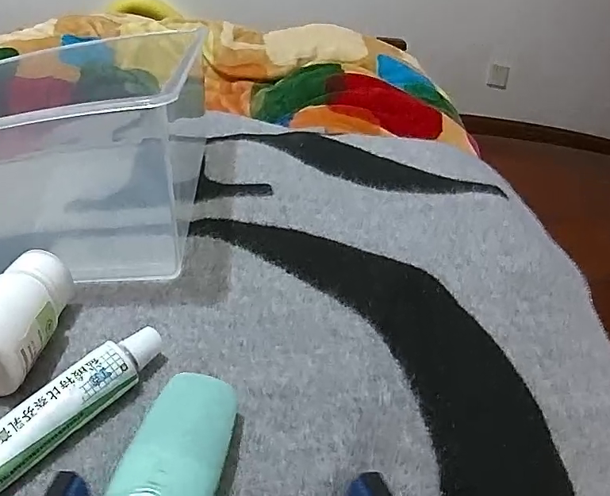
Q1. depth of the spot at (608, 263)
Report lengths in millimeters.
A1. It's about 1301mm away.

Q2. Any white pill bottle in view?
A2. Yes

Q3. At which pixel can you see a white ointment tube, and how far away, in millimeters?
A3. (51, 426), 112mm

